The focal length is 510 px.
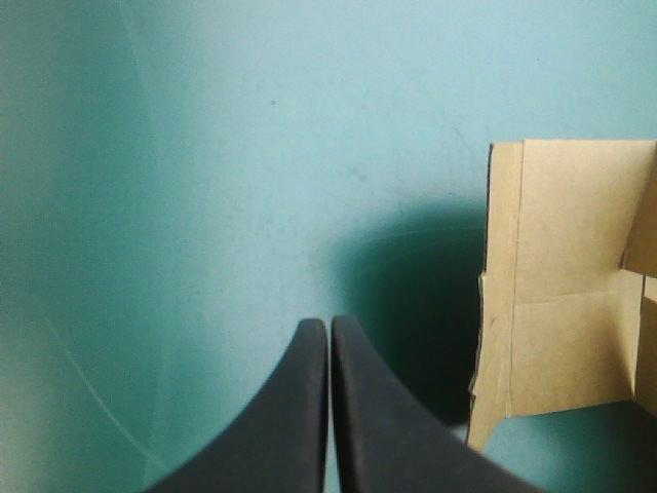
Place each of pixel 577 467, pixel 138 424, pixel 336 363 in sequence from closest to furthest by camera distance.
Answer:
1. pixel 336 363
2. pixel 138 424
3. pixel 577 467

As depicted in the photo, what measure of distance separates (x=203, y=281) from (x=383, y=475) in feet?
0.836

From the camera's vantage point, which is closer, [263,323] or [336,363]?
[336,363]

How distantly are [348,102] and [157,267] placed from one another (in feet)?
0.570

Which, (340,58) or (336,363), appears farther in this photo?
(340,58)

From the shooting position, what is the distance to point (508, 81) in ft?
1.340

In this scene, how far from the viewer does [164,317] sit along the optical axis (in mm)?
291

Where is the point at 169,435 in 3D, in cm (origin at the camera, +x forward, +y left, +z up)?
(27.6, 8.3, -11.6)

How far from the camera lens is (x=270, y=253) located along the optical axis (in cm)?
31.9

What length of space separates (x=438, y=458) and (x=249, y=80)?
12.40 inches

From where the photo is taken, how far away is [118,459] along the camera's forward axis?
0.267 meters

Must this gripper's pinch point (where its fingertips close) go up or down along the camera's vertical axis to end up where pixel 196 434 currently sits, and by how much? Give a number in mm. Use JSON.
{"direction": "down", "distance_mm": 86}

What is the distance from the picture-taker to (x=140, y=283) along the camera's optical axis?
29.2 centimetres

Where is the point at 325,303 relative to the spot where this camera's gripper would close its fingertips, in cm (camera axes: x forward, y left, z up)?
(20.0, 0.1, -2.0)

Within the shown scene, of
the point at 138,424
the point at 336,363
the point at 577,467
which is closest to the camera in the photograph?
the point at 336,363

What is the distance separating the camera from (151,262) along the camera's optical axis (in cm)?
29.7

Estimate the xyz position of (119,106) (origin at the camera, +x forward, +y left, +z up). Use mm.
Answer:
(316, 126, 71)

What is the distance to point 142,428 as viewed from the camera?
0.898 feet

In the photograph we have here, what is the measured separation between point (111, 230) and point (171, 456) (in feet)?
0.425

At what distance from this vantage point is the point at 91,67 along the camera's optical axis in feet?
1.042

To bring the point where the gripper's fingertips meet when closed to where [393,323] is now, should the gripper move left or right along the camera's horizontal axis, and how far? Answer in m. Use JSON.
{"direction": "right", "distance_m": 0.043}

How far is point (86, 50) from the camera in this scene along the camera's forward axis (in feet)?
1.048

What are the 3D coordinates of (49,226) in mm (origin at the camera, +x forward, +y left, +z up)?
(287, 154, -3)

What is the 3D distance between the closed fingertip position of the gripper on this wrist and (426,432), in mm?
50

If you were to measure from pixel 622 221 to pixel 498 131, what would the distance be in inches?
5.17

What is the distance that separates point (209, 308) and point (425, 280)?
143 mm
